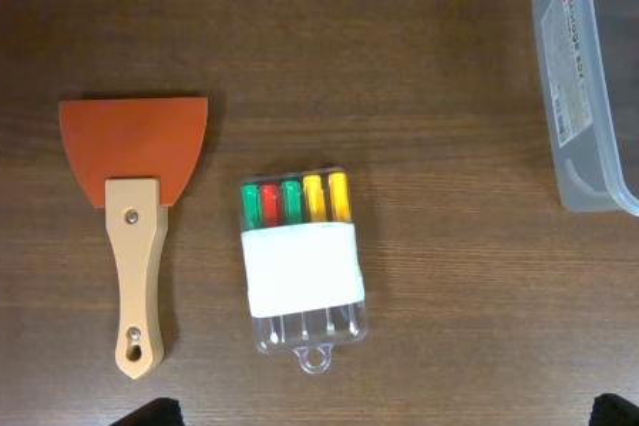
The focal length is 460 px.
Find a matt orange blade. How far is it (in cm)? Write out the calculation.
Pixel: (130, 137)
Edges: (66, 154), (199, 151)
Span in pixels = sqrt((199 - 66)^2 + (154 - 151)^2) = 133 px
Actual span ≈ 8.7 cm
Depth = focal length * actual span / span in pixels = 460 * 8.7 / 133 = 30.1 cm
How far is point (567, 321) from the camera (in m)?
0.309
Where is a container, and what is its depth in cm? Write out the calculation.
Pixel: (305, 278)
Edges: (288, 176), (318, 371)
Span in pixels = sqrt((318 - 288)^2 + (371 - 176)^2) = 197 px
Actual span ≈ 13.0 cm
Depth = focal length * actual span / span in pixels = 460 * 13.0 / 197 = 30.4 cm
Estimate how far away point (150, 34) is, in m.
0.313
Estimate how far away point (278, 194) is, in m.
0.297
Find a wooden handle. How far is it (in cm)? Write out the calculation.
Pixel: (137, 214)
Edges: (135, 180), (144, 373)
Span in pixels = sqrt((144 - 135)^2 + (373 - 180)^2) = 193 px
Actual span ≈ 12.5 cm
Depth = focal length * actual span / span in pixels = 460 * 12.5 / 193 = 29.8 cm
